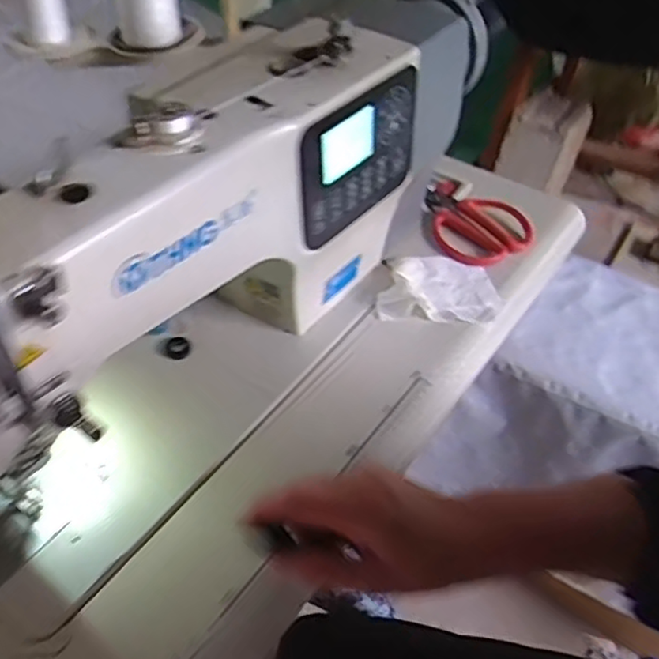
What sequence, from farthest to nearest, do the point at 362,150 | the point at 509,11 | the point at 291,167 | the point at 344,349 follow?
the point at 509,11 → the point at 344,349 → the point at 362,150 → the point at 291,167

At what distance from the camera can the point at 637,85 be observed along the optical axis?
205.2 cm

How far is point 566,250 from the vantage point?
727 mm

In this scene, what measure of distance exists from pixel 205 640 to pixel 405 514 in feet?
0.531

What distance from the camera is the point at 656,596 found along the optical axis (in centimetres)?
41.1

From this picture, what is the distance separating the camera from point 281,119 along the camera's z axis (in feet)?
1.399

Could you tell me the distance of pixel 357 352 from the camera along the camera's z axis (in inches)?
22.62

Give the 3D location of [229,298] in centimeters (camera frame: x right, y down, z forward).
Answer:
(-10.1, -3.1, 61.0)

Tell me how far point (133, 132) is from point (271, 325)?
10.27 inches

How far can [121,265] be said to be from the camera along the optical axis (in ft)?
1.158

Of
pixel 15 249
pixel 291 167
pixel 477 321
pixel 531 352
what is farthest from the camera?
pixel 531 352

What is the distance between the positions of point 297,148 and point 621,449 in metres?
0.645

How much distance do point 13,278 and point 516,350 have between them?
741mm

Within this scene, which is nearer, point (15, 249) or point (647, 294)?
point (15, 249)

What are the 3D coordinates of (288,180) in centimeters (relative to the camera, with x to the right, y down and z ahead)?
(-3.1, -10.6, 44.6)

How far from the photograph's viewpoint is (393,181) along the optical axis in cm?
56.7

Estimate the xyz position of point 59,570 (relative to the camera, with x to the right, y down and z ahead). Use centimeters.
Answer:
(-19.1, 17.1, 41.1)

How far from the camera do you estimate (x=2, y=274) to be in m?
0.294

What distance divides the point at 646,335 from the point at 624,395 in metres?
0.121

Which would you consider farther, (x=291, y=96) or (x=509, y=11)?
(x=509, y=11)

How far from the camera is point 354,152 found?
1.634ft

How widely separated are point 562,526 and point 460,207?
0.438 meters

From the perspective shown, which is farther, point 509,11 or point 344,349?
point 509,11
